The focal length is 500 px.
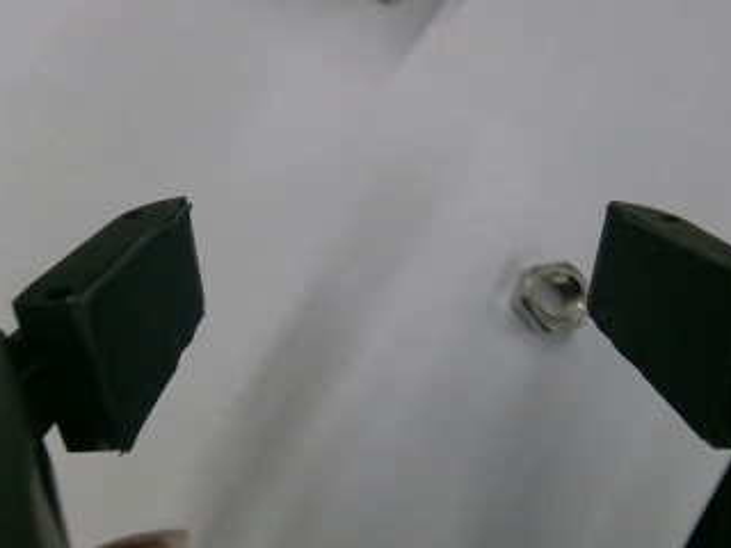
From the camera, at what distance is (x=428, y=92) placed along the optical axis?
0.171 m

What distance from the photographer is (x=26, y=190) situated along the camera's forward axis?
162 mm

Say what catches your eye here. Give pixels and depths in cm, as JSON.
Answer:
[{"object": "nut", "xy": [551, 295], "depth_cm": 15.8}]

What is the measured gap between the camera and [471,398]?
0.159 metres

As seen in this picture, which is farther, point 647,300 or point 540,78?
point 540,78

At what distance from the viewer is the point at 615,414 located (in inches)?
6.31

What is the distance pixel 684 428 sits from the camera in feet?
0.527

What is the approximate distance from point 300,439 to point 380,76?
12.4cm

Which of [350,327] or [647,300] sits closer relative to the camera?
[647,300]

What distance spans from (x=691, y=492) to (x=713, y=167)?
0.110 m

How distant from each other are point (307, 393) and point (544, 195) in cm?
10.3

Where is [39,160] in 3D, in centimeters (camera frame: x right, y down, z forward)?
(-10.8, -3.7, 16.4)

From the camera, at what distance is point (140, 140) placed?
0.166 metres

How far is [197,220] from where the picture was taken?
0.534 ft

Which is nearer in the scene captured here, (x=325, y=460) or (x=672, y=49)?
(x=325, y=460)

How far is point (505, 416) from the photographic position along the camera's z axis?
0.520ft

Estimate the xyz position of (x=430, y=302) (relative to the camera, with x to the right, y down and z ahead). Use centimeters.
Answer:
(2.1, 0.9, 16.2)

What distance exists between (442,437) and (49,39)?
18.8 centimetres
